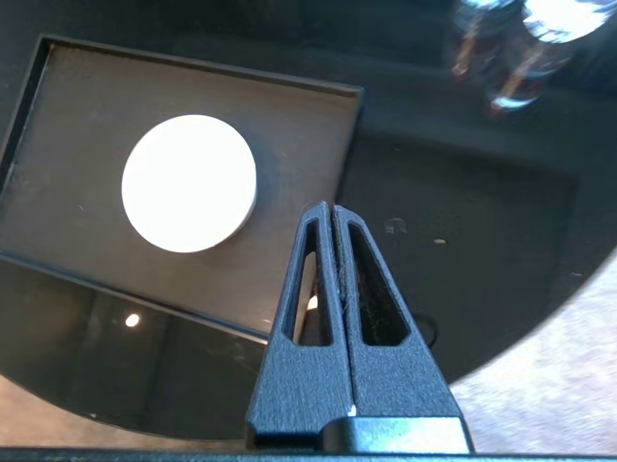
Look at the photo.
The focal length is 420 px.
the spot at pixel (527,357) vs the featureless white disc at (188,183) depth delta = 367mm.
